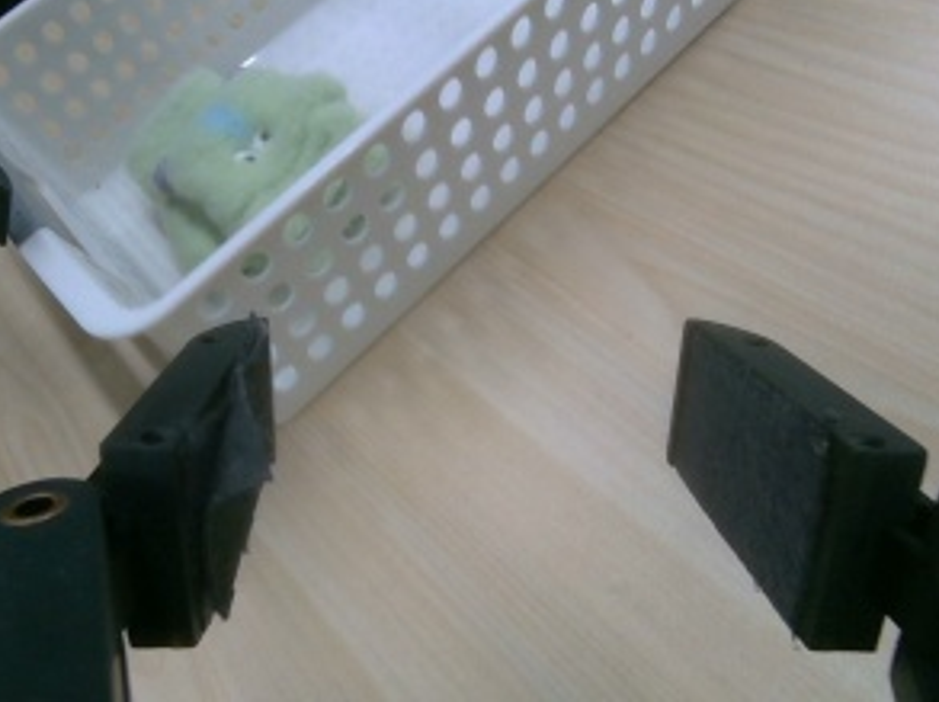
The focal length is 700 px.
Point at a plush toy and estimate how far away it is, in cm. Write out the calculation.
Location: (238, 133)
Edges: (153, 203), (305, 74)
Size in pixels = √((305 - 153)² + (203 - 74)²) = 199 px
True size ≈ 7.9 cm
Depth = focal length · true size / size in pixels = 700 · 7.9 / 199 = 27.8 cm
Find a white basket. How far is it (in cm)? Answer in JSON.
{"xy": [491, 36], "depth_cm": 19.6}
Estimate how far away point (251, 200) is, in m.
0.239
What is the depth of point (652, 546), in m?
0.189
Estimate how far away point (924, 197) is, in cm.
21.8
